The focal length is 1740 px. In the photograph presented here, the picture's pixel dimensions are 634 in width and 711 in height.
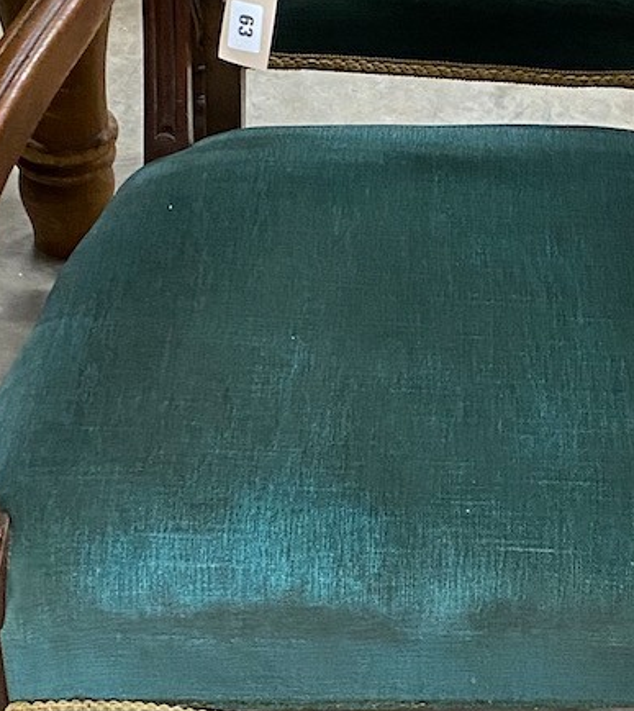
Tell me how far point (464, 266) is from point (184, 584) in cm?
32

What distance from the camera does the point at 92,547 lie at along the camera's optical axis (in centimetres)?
98

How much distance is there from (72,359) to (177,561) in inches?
6.9

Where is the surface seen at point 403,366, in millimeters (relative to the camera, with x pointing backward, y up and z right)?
(-1085, -7, 54)

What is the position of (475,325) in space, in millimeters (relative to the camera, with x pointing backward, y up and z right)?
(-1115, 19, 102)

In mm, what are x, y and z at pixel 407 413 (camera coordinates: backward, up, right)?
(-1050, -35, 54)

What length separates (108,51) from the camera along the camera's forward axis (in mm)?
2272

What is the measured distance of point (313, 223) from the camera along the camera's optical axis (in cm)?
121

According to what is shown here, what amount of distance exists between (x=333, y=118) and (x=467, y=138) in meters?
0.89

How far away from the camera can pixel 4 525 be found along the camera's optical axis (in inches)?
38.6

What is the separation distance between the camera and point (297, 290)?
45.1 inches

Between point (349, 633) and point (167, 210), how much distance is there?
1.20 feet

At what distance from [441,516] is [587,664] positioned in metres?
0.12

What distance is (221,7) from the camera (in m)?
1.34

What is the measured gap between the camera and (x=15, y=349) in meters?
1.82

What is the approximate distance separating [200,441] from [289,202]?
0.26m

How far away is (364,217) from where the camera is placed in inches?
47.8

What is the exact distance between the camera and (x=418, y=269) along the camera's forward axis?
3.82 ft
